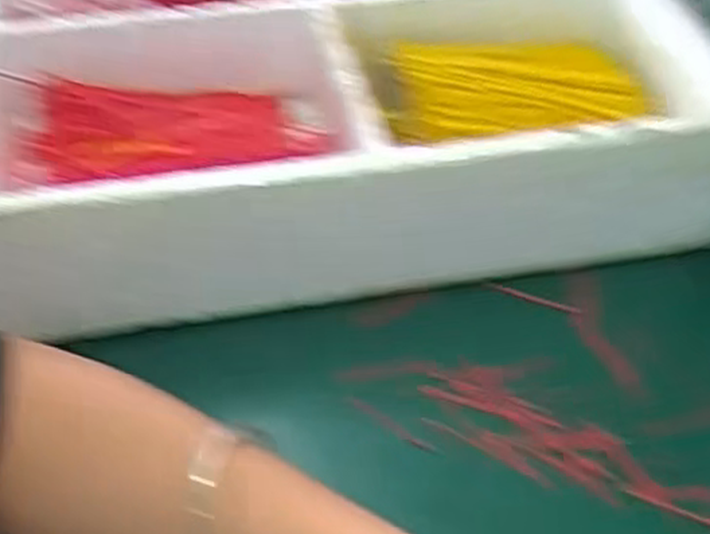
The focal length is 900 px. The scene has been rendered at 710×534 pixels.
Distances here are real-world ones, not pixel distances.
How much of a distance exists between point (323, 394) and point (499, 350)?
0.278 feet

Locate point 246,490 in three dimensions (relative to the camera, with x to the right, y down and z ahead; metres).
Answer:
(-0.036, 0.075, 0.294)

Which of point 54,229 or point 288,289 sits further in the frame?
point 288,289

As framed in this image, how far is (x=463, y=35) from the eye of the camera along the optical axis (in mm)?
548

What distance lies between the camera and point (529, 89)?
498mm

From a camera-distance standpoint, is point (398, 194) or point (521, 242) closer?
point (398, 194)

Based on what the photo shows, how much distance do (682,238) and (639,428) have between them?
0.402ft

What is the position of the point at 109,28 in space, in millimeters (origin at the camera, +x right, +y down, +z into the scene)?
(-130, -125, 503)

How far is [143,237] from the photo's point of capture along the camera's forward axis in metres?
0.39

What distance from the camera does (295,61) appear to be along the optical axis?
0.51 m

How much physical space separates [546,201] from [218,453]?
201 mm

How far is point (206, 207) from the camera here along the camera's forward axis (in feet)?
1.26

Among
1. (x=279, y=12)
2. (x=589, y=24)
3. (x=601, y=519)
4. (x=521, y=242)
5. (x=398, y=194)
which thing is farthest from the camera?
(x=589, y=24)

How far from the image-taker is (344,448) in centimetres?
37.4

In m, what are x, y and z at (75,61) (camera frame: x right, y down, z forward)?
(-0.155, -0.113, 0.526)

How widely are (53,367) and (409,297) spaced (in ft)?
0.59

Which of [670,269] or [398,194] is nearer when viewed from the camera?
[398,194]

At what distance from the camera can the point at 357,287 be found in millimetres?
436

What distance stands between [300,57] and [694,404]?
273mm

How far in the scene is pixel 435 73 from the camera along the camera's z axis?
0.49 meters

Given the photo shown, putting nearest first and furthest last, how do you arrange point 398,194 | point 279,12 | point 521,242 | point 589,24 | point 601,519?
point 601,519 → point 398,194 → point 521,242 → point 279,12 → point 589,24

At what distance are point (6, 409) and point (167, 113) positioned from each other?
8.81 inches

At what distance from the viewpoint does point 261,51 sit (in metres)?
0.50
